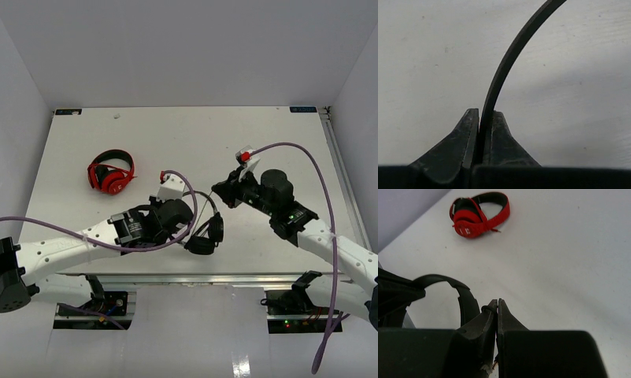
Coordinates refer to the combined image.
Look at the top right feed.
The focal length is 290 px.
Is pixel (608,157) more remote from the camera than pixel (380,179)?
Yes.
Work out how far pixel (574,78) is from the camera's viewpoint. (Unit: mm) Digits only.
302
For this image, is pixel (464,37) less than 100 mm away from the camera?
No.
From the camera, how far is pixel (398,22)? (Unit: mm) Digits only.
318
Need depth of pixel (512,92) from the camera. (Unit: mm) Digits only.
307
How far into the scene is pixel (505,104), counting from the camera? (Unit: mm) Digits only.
307
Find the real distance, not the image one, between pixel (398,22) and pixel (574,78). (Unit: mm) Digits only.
200
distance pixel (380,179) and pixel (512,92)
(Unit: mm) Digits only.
275
